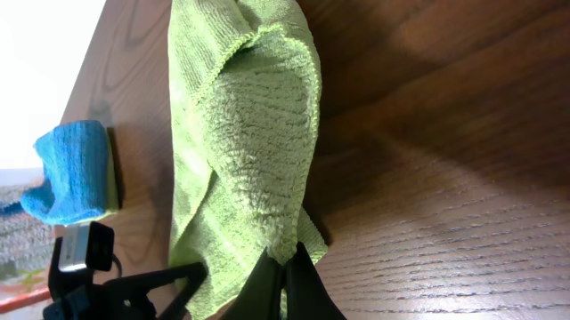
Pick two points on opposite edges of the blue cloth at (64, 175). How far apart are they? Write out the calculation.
Physical size ≈ 13.8 cm
Endpoints: (62, 223), (67, 124)
Apparent size = sqrt((67 - 62)^2 + (223 - 124)^2) = 99 px
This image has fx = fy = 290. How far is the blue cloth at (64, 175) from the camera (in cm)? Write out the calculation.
Depth = focal length * physical size / apparent size = 290 * 13.8 / 99 = 40.4 cm
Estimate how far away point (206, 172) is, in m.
0.219
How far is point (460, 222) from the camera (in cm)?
12.3
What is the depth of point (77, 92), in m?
0.565
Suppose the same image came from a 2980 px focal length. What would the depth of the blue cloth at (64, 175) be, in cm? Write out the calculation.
Depth = focal length * physical size / apparent size = 2980 * 13.8 / 99 = 415.4 cm
